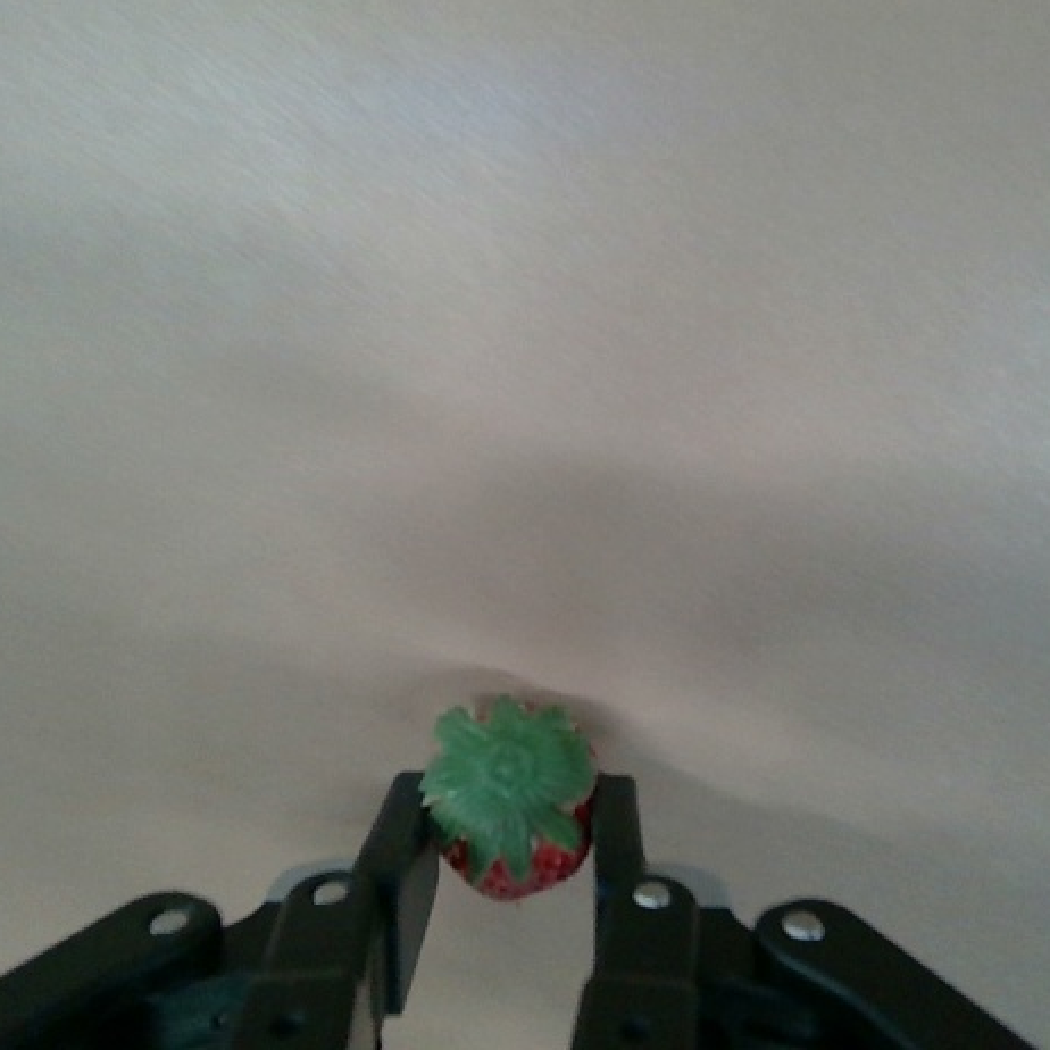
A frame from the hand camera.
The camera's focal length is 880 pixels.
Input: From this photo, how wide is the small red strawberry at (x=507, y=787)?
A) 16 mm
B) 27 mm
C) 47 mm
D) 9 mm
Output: B) 27 mm
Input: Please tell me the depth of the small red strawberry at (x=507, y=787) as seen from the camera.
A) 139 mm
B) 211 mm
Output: A) 139 mm
